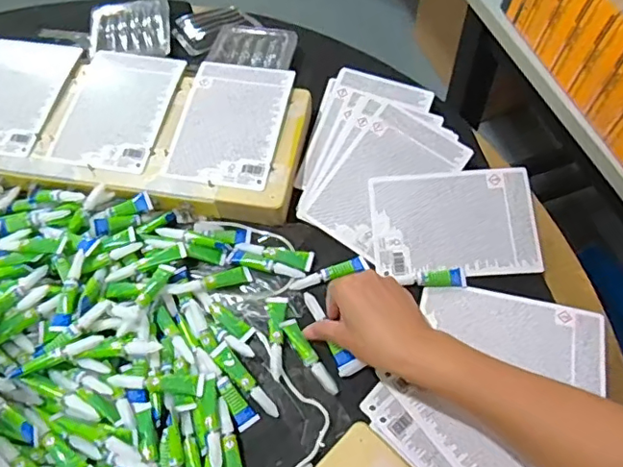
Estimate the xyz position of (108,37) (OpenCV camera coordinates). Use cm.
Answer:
(-26.8, -25.8, 72.6)

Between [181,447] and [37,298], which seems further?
[37,298]

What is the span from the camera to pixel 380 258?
0.571 meters

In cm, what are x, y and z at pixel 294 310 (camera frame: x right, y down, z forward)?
(-1.7, 7.7, 55.0)

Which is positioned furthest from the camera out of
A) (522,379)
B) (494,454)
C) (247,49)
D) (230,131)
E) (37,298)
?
(247,49)

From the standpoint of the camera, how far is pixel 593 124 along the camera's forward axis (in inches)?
25.15

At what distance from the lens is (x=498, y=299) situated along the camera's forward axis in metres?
0.535

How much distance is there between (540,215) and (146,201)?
1.381 ft

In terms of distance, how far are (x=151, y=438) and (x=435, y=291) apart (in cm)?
29.6

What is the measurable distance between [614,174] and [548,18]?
213 mm

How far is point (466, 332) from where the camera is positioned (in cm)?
52.4

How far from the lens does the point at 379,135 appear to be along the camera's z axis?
2.006 ft

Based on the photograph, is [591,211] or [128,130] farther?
[591,211]

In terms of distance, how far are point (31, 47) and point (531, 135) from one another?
4.127ft

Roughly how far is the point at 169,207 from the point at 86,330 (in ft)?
0.513

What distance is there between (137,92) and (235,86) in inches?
4.54

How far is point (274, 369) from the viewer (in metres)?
0.515

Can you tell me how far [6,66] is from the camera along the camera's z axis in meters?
0.669

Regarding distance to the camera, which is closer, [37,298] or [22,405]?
[22,405]

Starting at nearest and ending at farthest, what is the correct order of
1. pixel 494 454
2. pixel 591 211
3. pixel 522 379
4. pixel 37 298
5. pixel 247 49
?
pixel 522 379 < pixel 494 454 < pixel 37 298 < pixel 247 49 < pixel 591 211

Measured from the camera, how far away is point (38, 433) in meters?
0.456

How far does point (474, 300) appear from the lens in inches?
21.11

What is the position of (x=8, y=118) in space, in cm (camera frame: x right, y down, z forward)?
(-34.8, -13.2, 63.1)
